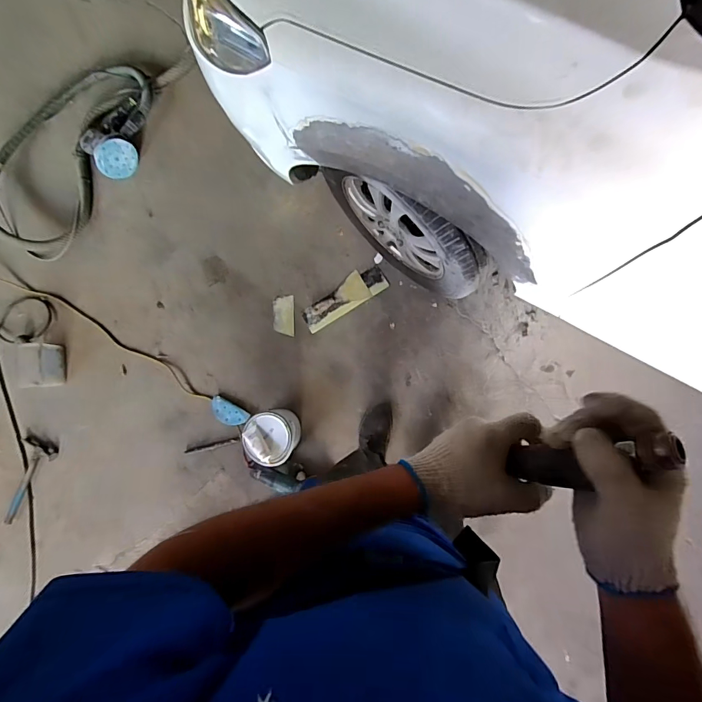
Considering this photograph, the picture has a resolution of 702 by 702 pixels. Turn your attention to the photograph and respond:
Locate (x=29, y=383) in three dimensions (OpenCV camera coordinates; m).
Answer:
(-1.119, 0.114, 1.427)

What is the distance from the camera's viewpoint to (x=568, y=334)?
1.254 m

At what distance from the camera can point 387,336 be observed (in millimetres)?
1375

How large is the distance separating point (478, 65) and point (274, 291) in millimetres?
969

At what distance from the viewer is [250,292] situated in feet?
4.659

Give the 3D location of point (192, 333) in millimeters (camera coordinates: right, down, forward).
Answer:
(-554, -61, 1431)

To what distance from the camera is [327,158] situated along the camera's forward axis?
2.749ft

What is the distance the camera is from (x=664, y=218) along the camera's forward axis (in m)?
0.571

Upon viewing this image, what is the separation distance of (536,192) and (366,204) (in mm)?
588

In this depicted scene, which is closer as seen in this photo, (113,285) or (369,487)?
(369,487)

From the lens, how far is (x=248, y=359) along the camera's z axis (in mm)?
1406

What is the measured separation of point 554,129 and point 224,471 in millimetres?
1295

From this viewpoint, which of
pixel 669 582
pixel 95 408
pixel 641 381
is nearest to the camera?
pixel 669 582

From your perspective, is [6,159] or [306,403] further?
[6,159]

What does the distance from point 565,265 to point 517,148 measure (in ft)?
0.874

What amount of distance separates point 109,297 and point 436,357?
1.174 m

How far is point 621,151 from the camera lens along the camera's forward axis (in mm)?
536

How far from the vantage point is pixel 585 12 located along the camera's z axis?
1.707ft

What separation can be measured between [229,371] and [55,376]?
0.613m

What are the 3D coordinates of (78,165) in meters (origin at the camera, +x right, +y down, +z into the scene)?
(-0.995, -0.679, 1.497)

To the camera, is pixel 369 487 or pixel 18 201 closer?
pixel 369 487

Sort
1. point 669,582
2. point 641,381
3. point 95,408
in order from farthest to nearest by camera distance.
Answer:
point 95,408, point 641,381, point 669,582

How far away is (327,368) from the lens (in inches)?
52.49
